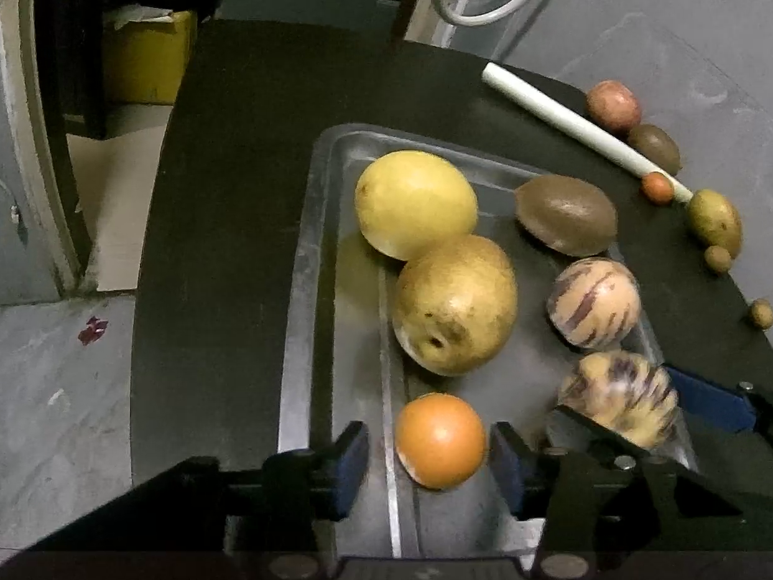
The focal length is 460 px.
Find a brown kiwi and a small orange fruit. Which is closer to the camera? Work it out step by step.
Brown kiwi: at (650, 140), depth ≈ 41.9 cm
Small orange fruit: at (440, 432), depth ≈ 15.5 cm
Comparison: 15.5 < 41.9
Closer: small orange fruit
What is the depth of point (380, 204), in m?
0.204
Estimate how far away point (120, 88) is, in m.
1.207
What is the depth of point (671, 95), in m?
0.432
